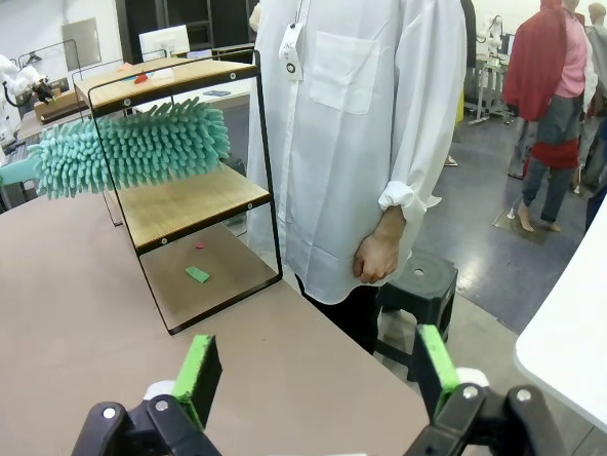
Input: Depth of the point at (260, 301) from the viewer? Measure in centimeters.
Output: 57.4
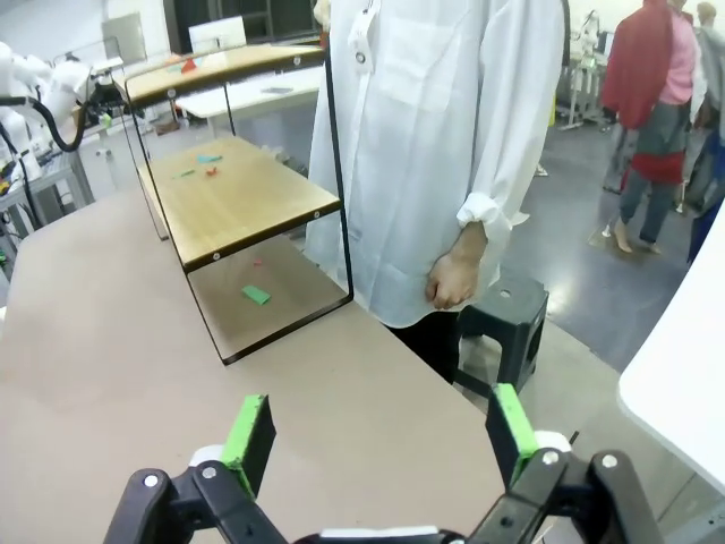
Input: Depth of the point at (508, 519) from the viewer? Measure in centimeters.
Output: 7.4
